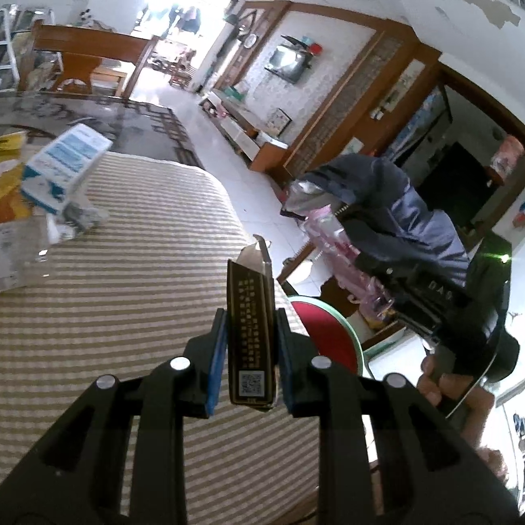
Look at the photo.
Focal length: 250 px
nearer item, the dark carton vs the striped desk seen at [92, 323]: dark carton
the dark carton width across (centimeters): 2.2
